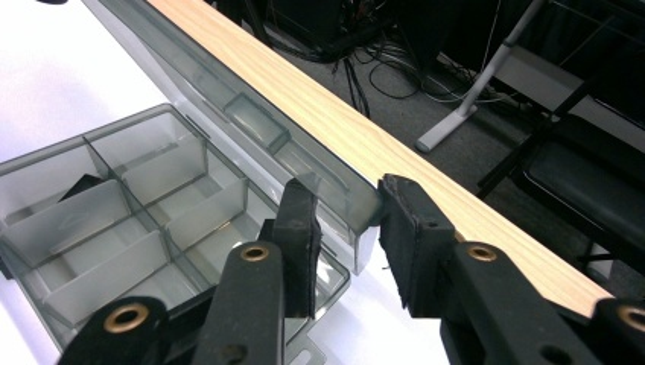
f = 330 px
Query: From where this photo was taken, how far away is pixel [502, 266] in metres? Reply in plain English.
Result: It's roughly 0.064 m from the lens.
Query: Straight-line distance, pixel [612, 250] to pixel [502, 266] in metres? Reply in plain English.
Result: The distance is about 0.921 m.
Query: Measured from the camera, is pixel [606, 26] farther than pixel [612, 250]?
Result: yes
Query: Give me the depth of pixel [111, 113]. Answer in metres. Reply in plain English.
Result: Maybe 0.295 m.
